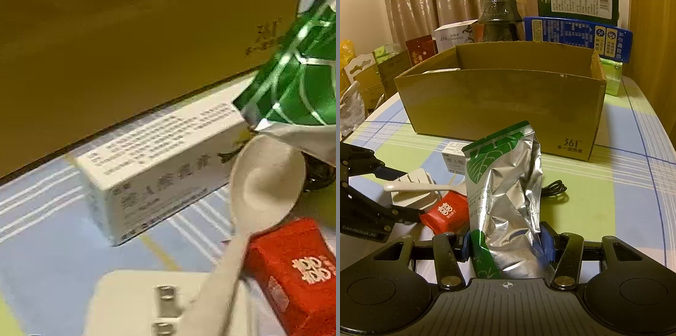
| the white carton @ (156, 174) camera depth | 8 in |
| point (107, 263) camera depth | 8 in |
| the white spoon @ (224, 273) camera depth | 6 in |
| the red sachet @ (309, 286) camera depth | 6 in |
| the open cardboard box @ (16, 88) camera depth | 8 in |
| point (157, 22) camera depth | 9 in |
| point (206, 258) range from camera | 8 in |
